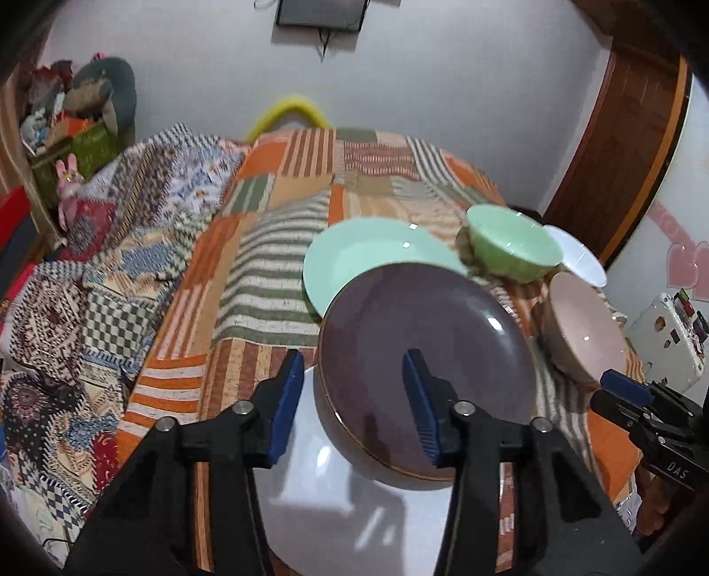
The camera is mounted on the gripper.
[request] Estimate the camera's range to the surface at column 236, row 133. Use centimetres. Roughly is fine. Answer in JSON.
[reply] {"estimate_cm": 118}
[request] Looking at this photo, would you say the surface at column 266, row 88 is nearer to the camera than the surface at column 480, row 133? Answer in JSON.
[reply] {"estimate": true}
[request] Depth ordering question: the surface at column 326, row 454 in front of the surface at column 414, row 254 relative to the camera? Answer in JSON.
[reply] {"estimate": true}
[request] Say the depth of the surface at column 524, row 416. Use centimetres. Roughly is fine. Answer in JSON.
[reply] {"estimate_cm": 17}
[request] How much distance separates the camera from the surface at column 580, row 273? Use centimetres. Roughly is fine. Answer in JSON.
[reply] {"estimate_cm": 36}
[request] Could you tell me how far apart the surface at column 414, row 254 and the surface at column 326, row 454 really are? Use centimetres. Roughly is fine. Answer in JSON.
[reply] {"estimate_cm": 24}
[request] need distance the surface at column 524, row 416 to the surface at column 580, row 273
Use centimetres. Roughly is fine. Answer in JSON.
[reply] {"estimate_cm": 34}
